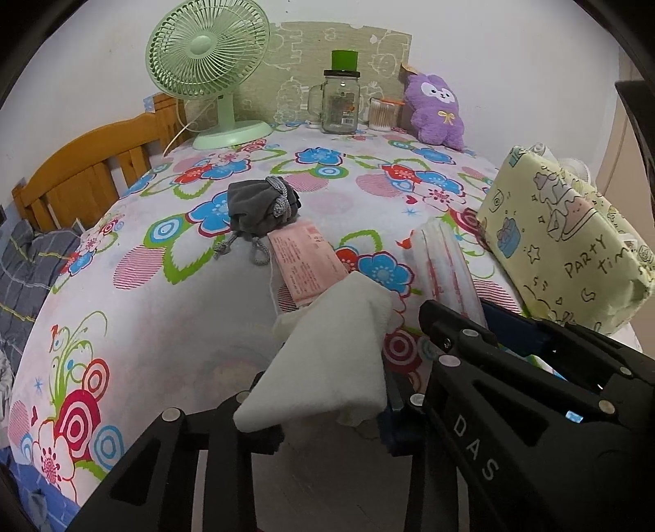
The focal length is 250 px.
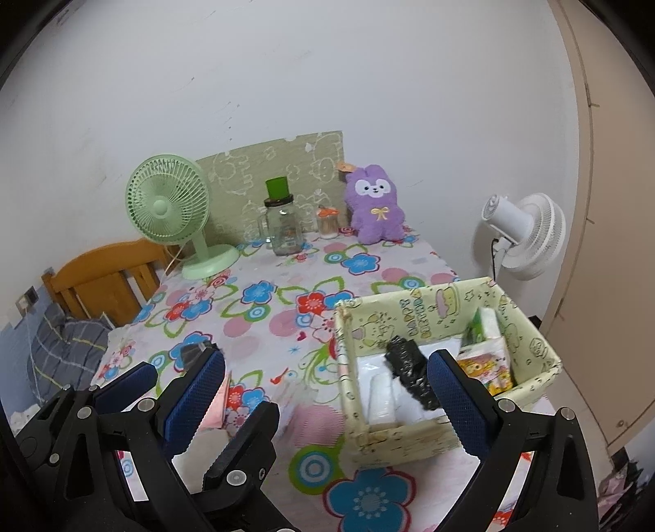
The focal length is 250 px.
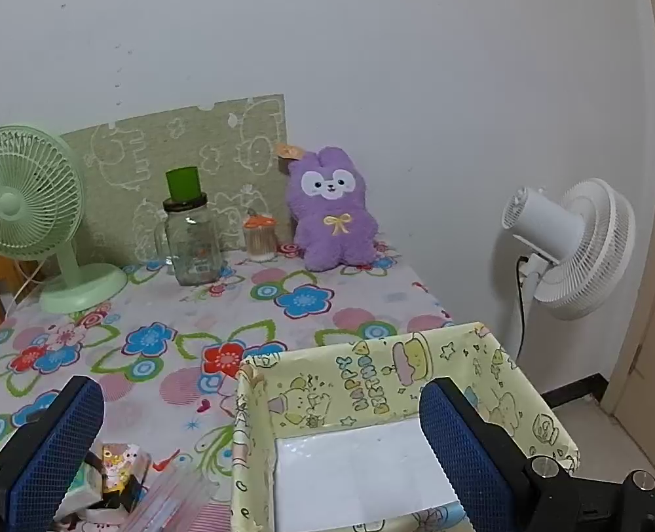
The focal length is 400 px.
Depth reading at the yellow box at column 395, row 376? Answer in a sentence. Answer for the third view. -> In camera coordinates, the yellow box at column 395, row 376 has a depth of 12.1 inches.
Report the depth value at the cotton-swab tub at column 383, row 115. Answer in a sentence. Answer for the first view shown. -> The camera is separated from the cotton-swab tub at column 383, row 115 by 18.3 inches.
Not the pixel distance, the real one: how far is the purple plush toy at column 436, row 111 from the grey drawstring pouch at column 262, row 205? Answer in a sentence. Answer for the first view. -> The distance separating the purple plush toy at column 436, row 111 and the grey drawstring pouch at column 262, row 205 is roughly 19.2 inches.
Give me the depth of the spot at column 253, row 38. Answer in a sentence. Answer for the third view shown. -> The picture puts the spot at column 253, row 38 at a depth of 24.4 inches.
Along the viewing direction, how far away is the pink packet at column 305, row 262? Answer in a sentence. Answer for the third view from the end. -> The range from the camera to the pink packet at column 305, row 262 is 6.5 inches.
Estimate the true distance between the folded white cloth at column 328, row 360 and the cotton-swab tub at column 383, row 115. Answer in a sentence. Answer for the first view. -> In the real scene, the folded white cloth at column 328, row 360 and the cotton-swab tub at column 383, row 115 are separated by 22.8 inches, point to point.
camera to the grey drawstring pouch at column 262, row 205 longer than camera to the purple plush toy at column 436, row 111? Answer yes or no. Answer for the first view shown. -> no
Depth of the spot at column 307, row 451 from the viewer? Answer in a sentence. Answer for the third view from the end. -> Measured from the camera, the spot at column 307, row 451 is 3.8 inches away.
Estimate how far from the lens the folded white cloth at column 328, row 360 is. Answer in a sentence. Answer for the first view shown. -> The folded white cloth at column 328, row 360 lies at roughly 2.9 inches from the camera.
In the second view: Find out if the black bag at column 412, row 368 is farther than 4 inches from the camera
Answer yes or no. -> yes
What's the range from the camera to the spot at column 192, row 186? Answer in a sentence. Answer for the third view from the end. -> The distance between the camera and the spot at column 192, row 186 comes out to 10.6 inches.
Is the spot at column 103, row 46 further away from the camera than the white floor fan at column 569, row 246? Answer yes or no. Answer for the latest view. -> no
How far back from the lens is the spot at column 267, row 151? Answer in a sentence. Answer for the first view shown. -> The spot at column 267, row 151 has a depth from the camera of 14.0 inches.
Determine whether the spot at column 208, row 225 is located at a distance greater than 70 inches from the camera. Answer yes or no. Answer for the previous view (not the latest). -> no
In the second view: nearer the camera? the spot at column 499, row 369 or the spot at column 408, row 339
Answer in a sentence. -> From the camera's viewpoint, the closer of the spot at column 499, row 369 and the spot at column 408, row 339 is the spot at column 499, row 369.
